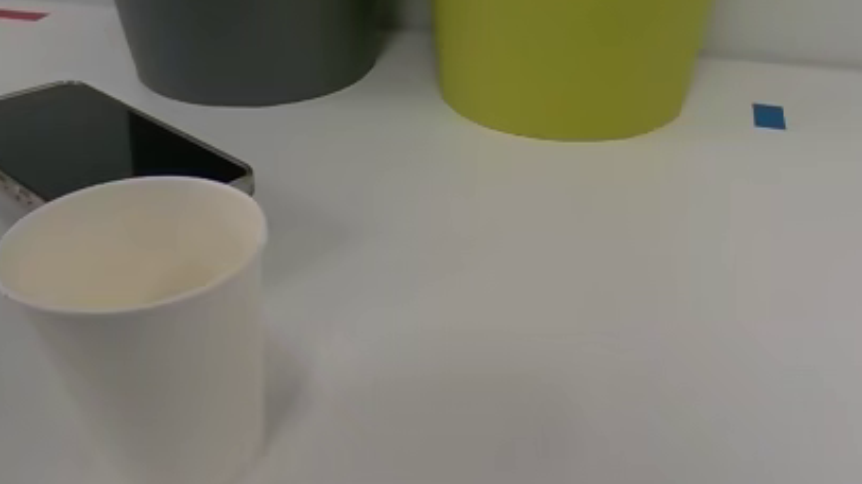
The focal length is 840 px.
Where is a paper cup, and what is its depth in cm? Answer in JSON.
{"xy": [158, 317], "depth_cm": 20.7}
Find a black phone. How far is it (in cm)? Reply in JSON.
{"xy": [32, 147], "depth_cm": 37.2}
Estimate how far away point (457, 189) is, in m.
0.430
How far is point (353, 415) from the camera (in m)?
0.296
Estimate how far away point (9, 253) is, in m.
0.225
